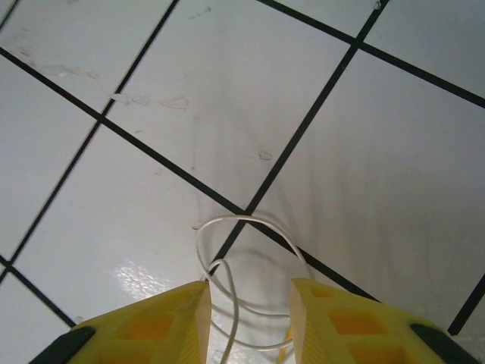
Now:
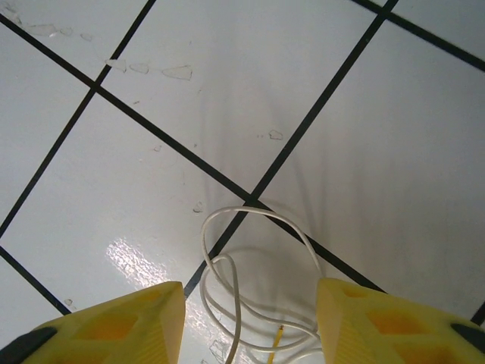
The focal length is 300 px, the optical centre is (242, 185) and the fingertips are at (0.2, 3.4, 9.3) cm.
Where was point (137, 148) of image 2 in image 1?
[140, 172]
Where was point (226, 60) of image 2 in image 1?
[218, 90]
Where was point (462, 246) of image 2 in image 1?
[442, 249]
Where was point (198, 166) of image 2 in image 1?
[196, 187]
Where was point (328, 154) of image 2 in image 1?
[314, 170]
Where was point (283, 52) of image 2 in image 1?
[269, 81]
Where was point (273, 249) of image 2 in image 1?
[266, 258]
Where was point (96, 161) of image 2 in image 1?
[103, 186]
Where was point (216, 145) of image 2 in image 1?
[211, 167]
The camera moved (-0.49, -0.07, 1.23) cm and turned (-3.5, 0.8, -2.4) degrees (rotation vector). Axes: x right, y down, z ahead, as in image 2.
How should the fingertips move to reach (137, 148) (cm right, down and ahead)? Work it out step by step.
Match in image 1: (140, 172)
Lens distortion: small
With the camera's turn undone = (140, 172) rotated by (3.5, -0.8, 2.4) degrees = (136, 149)
Shift in x = 136 − 137 = -1 px, too small to triangulate
Depth by eye ≈ 14.6 cm
Right of the camera = (x − centre x) × depth / focal length = (137 − 242) × 14.6 / 300 = -5.1 cm
Down from the camera = (y − centre y) × depth / focal length = (148 − 185) × 14.6 / 300 = -1.8 cm
Offset = (right, down, depth) − fingertips = (-5.1, -1.8, 14.6) − (0.2, 3.4, 9.3) = (-5.3, -5.2, 5.3) cm
Between the fingers? no
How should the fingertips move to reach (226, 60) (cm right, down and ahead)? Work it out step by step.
Match in image 1: (218, 90)
Lens distortion: small
With the camera's turn undone = (218, 90) rotated by (3.5, -0.8, 2.4) degrees = (218, 68)
Shift in x = 218 − 226 = -8 px, too small to triangulate
Depth by eye ≈ 14.1 cm
Right of the camera = (x − centre x) × depth / focal length = (226 − 242) × 14.1 / 300 = -0.8 cm
Down from the camera = (y − centre y) × depth / focal length = (60 − 185) × 14.1 / 300 = -5.9 cm
Offset = (right, down, depth) − fingertips = (-0.8, -5.9, 14.1) − (0.2, 3.4, 9.3) = (-1.0, -9.3, 4.8) cm
Between the fingers? no
